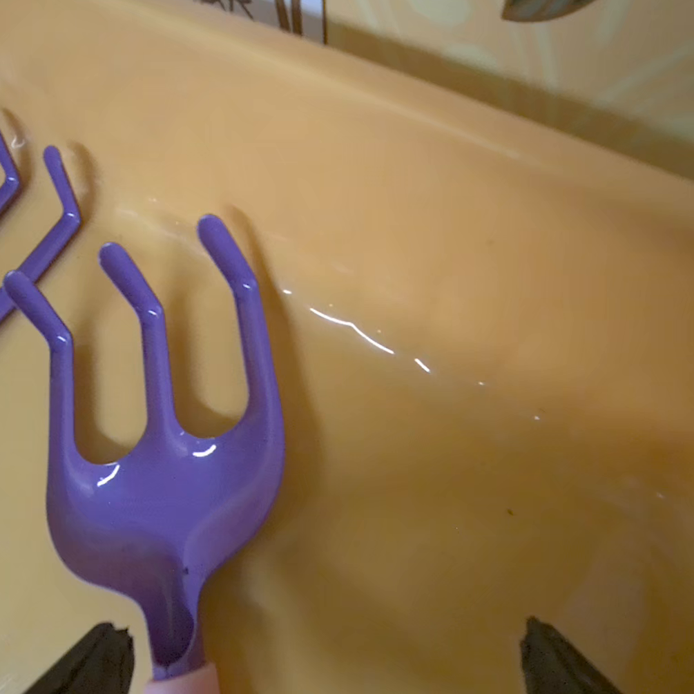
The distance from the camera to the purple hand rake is 5 inches.
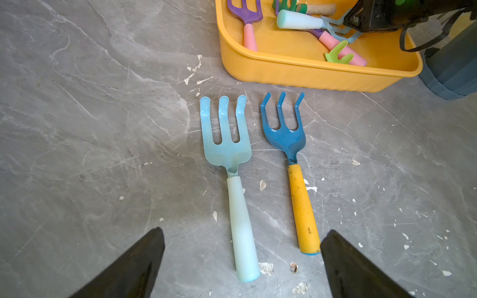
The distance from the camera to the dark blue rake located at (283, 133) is 10 inches.
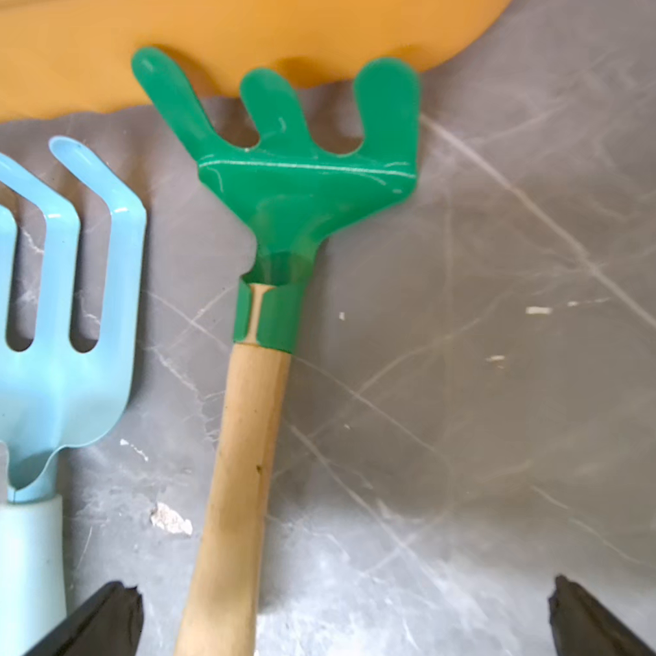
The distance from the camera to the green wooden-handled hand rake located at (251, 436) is 5 inches.
